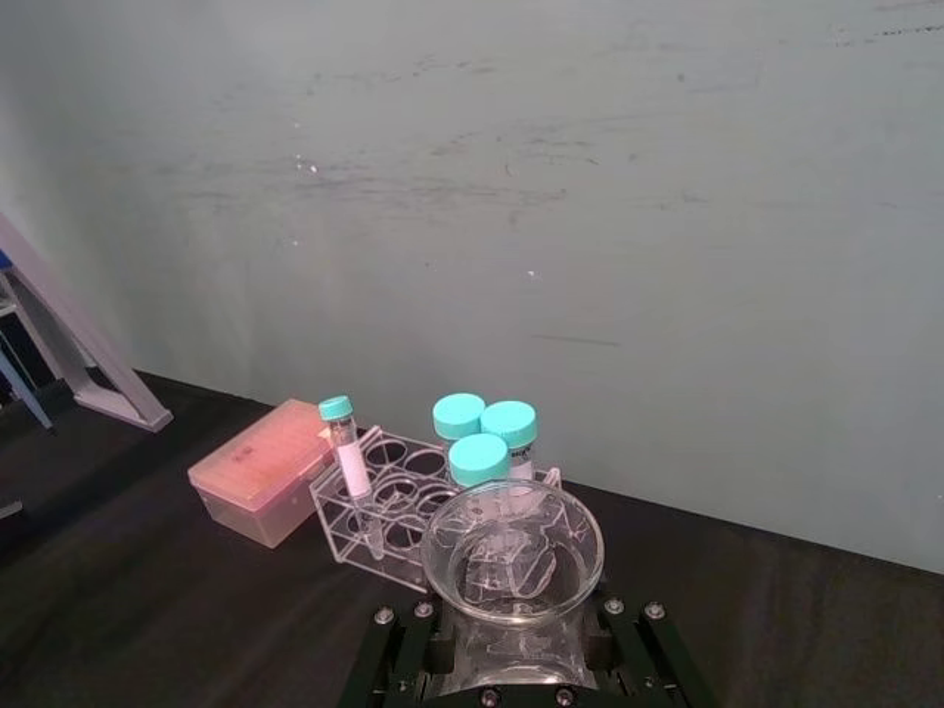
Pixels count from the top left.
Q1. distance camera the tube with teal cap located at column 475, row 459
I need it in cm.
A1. about 32.1cm

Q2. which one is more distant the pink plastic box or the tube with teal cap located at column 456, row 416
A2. the pink plastic box

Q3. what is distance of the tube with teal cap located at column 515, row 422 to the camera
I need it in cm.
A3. about 34.3cm

